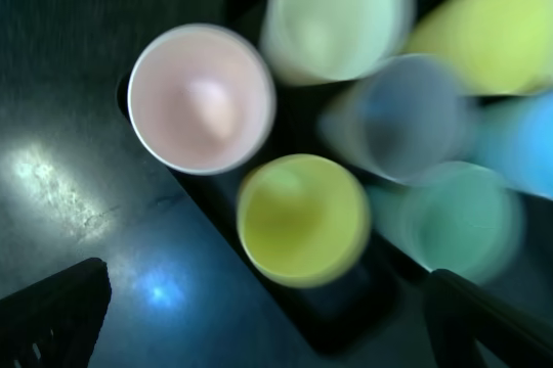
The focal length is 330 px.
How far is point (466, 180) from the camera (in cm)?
22.0
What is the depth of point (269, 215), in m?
0.205
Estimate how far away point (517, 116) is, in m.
0.236
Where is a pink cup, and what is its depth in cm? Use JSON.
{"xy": [200, 85], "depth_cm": 20.4}
